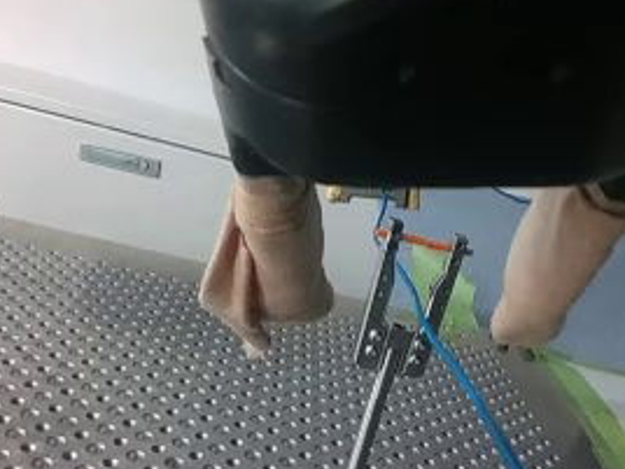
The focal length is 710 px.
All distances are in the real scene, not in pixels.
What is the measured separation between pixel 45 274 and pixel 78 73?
0.82 metres

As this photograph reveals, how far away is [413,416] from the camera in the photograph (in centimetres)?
50.4

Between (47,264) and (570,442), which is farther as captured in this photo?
(47,264)

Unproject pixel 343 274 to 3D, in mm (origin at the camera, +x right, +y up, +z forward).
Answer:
(51, -64, 1139)

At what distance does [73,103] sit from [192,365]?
75.3 cm

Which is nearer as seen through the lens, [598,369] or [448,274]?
[448,274]

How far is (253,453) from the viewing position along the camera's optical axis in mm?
412

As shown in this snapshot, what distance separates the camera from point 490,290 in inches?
33.49

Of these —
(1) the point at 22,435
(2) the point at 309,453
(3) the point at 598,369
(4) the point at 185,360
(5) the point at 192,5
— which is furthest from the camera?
(5) the point at 192,5

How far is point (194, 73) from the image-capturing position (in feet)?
4.32

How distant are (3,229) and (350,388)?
1.139 ft

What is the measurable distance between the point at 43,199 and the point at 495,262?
693 millimetres

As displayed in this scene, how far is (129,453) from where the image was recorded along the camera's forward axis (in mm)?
385

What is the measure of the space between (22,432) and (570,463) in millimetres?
353

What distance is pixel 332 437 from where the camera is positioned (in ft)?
1.46

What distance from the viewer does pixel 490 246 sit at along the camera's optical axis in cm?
96.7

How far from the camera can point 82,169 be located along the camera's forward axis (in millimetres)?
1123

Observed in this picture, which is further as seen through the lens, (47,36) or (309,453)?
(47,36)

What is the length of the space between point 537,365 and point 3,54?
1.08 meters

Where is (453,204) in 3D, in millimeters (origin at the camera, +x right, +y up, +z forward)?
(218, 47, 1081)

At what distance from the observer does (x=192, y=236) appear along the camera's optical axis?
115.4 cm

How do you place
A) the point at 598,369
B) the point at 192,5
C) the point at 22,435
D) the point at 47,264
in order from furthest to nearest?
the point at 192,5
the point at 598,369
the point at 47,264
the point at 22,435

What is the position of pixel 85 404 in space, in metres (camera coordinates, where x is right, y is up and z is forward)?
(-0.130, -0.098, 0.420)
